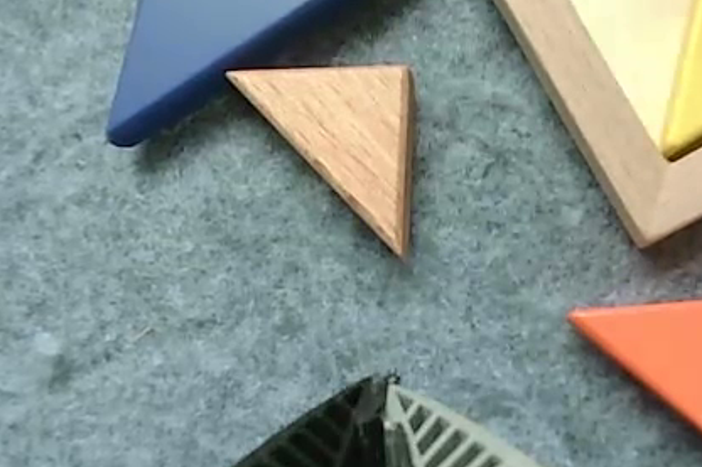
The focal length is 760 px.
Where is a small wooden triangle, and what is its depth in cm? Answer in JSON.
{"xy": [343, 117], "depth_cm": 13.4}
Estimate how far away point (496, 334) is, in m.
0.136
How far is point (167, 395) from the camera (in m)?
0.144
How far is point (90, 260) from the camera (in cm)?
14.9
